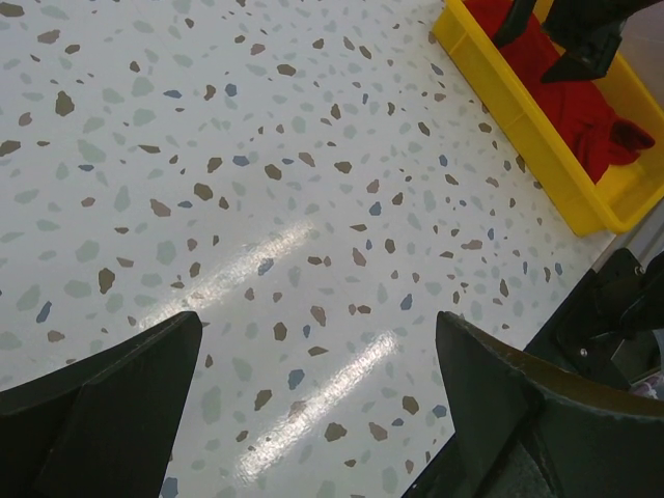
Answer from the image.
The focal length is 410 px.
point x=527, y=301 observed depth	18 inches.
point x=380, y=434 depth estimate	14 inches.
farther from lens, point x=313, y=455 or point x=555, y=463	Point x=313, y=455.
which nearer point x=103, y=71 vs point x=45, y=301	Point x=45, y=301.
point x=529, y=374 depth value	3 inches.
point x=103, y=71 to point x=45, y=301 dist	9 inches.
